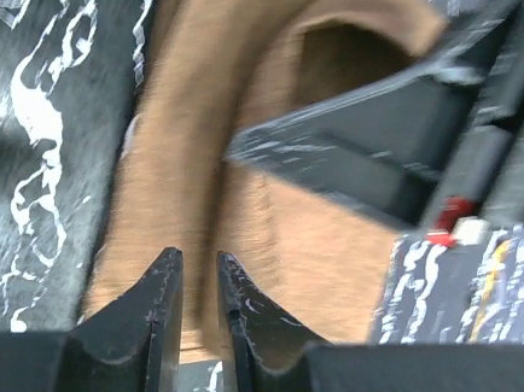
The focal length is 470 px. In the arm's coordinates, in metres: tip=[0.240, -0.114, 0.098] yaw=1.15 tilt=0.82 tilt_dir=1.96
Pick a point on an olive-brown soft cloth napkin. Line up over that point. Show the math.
Olive-brown soft cloth napkin: at (267, 29)
Going straight down, the gripper lands at: (91, 195)
Offset right in the image ≈ 0.095 m
Offset up in the image ≈ 0.076 m
Image right, in the arm's axes = (cos(yaw), sin(yaw)) = (cos(1.15), sin(1.15)) = (0.408, 0.913)
Image up, in the arm's axes = (-sin(yaw), cos(yaw)) = (-0.913, 0.408)
Move = offset right × image right + offset up × image up = 0.095 × (0.408, 0.913) + 0.076 × (-0.913, 0.408) = (-0.031, 0.118) m
Goal = tip + move = (0.240, -0.114) + (-0.031, 0.118) = (0.209, 0.004) m
Length of the move = √((-0.031)² + 0.118²) = 0.122 m
Lined up before moving (within 0.02 m)? 0.122 ≥ 0.02, so no
